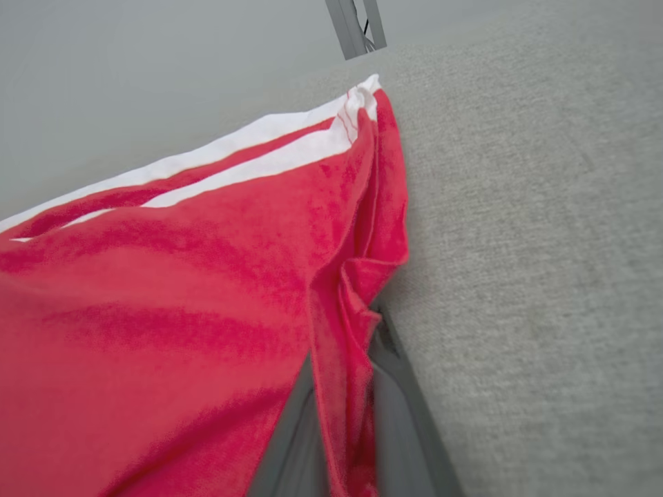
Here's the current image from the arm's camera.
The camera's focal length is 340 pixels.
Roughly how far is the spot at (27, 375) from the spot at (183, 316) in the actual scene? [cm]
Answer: about 6.8 centimeters
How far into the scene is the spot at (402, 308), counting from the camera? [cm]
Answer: about 9.2 centimeters
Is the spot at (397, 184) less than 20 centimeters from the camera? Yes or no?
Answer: yes
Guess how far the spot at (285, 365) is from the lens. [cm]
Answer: about 9.2 centimeters
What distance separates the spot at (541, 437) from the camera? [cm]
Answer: about 6.2 centimeters
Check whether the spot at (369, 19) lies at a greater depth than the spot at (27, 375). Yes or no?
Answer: yes
